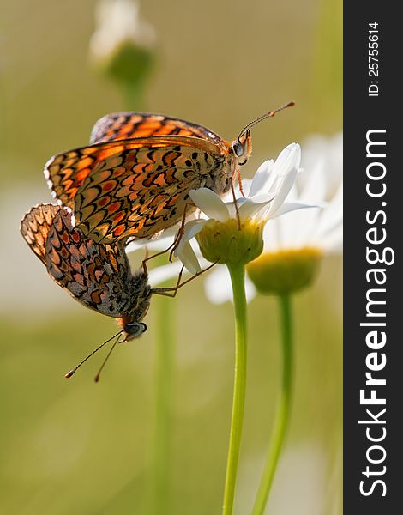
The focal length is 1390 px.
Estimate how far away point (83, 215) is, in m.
0.16
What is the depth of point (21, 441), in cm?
23.2
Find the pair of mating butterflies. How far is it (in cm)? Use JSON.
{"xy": [126, 202], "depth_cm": 16.1}
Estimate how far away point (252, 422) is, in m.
0.25
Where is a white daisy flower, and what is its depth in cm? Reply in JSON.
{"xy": [296, 228], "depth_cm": 18.5}
